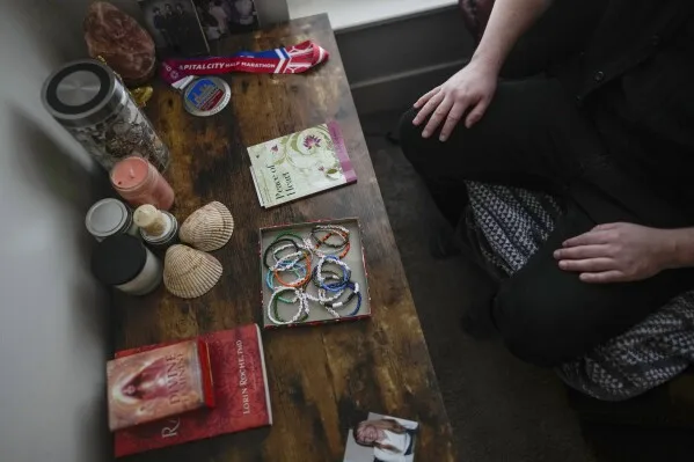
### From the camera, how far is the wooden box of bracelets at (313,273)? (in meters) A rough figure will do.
roughly 1.02 m

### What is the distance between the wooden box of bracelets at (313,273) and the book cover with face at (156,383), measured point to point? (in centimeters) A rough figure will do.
roughly 26 cm

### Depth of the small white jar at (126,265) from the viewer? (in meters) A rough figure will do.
roughly 0.97 m

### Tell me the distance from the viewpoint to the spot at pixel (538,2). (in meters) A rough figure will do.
roughly 1.14 m

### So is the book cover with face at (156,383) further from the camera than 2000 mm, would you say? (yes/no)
no

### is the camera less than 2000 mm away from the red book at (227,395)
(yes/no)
yes

